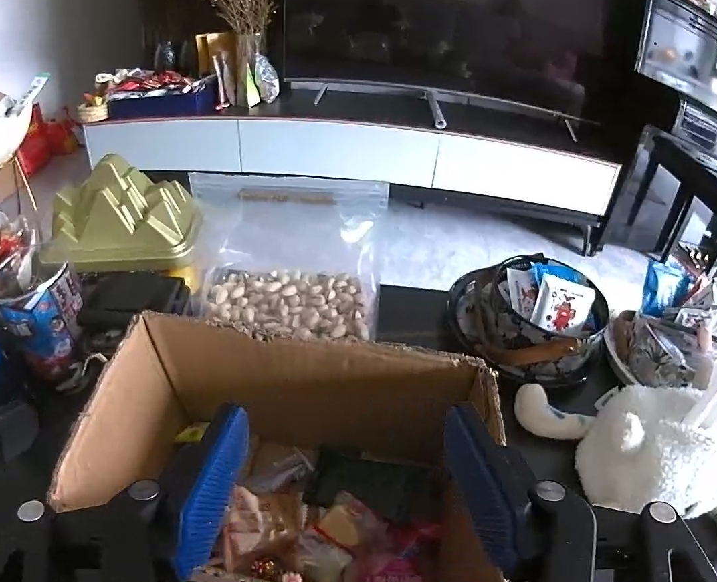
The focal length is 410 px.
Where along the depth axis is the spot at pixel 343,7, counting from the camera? 118.4 cm.
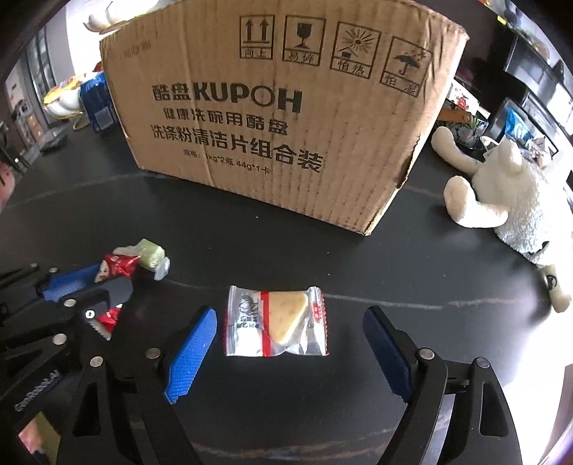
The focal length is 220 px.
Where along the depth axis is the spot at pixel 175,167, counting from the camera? 16.1 cm.
